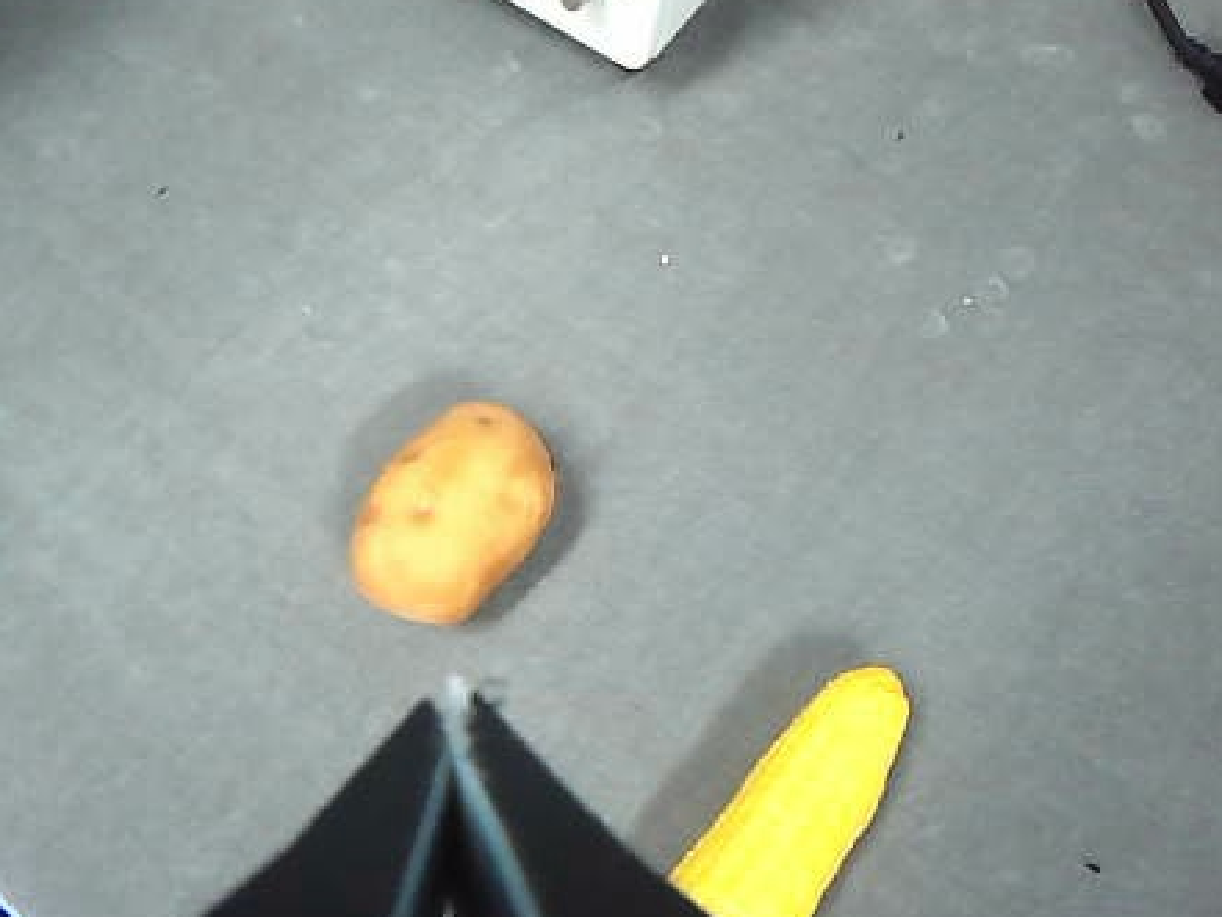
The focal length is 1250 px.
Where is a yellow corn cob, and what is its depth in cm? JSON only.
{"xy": [771, 854], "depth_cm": 41.1}
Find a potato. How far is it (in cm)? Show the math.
Location: (455, 508)
Endpoints: (371, 601), (533, 430)
Apparent span = √((533 − 371)² + (601 − 430)²) = 236 px
Physical span ≈ 8.8 cm
Depth = focal length × physical span ÷ apparent span = 1250 × 8.8 ÷ 236 = 46.6 cm
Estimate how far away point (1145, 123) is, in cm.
59.3
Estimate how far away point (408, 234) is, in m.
0.554
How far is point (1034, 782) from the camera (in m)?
0.468
